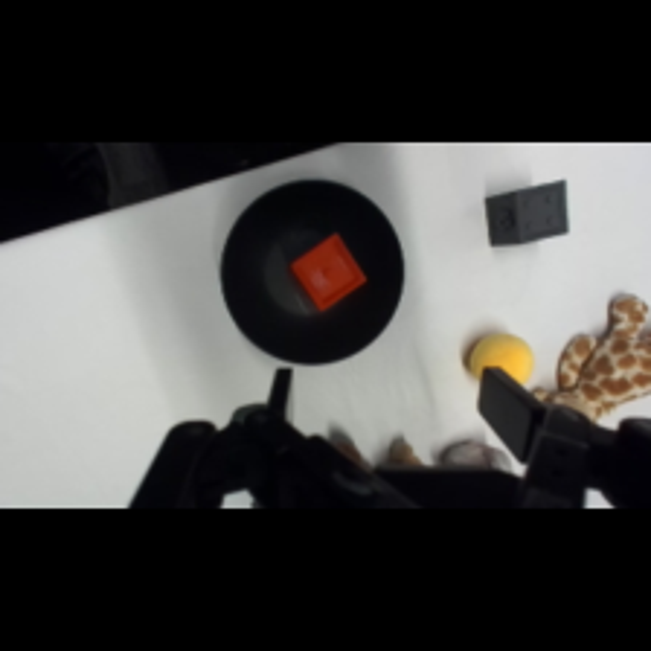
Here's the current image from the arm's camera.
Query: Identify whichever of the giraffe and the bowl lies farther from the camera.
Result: The giraffe.
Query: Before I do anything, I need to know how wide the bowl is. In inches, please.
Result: Approximately 6.9 inches.
